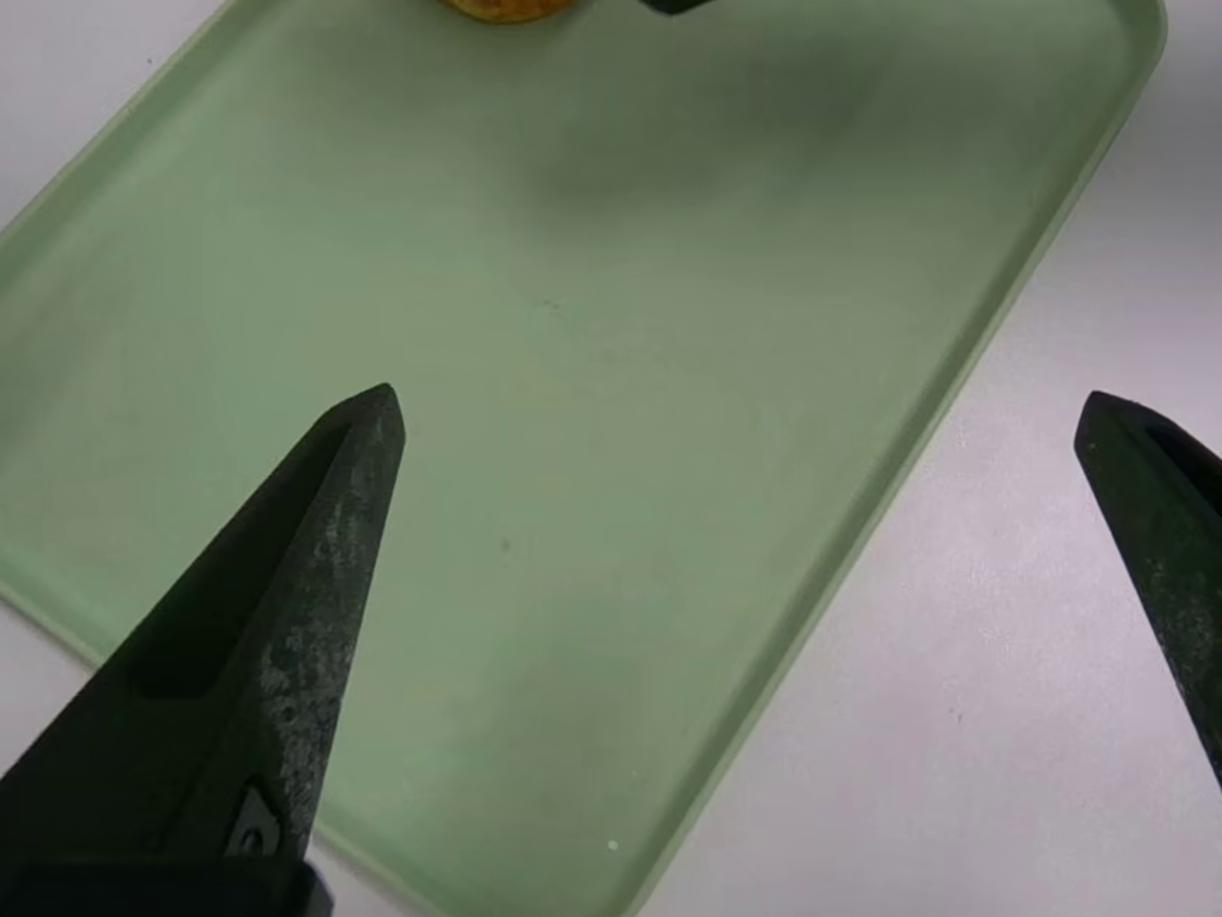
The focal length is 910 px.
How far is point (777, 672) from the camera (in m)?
0.257
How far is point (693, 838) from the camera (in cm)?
25.1
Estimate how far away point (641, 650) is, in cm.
26.1
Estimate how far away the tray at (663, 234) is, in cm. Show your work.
Physical size ≈ 27.0 cm
Opposite edges: (170, 60), (885, 500)
Size in pixels = sqrt((885 - 170)^2 + (500 - 60)^2) = 840 px
Depth = focal length * physical size / size in pixels = 910 * 27.0 / 840 = 29.2 cm
